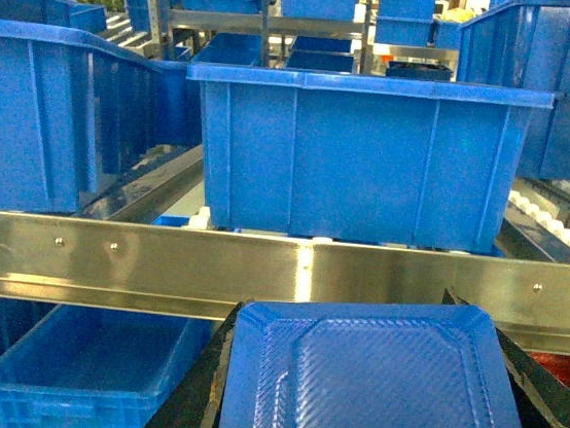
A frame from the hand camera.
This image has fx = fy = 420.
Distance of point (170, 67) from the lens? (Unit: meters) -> about 0.841 meters
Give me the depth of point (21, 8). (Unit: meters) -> about 1.069 meters
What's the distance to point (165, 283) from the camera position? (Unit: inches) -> about 16.6 inches
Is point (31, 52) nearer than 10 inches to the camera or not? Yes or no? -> no
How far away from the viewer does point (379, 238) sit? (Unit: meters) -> about 0.436 meters
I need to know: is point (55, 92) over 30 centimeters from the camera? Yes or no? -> yes
